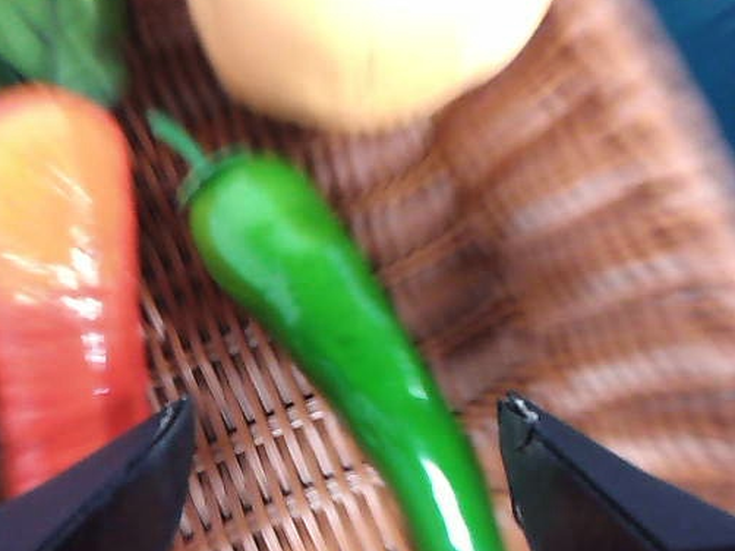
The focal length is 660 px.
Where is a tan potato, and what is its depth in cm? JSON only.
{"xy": [374, 10], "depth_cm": 14.0}
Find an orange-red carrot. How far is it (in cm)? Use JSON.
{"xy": [43, 276], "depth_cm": 15.3}
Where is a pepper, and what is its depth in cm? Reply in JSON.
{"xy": [334, 349], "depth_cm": 15.8}
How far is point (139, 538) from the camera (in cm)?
10.3
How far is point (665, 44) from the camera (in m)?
0.22
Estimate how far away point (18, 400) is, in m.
0.15
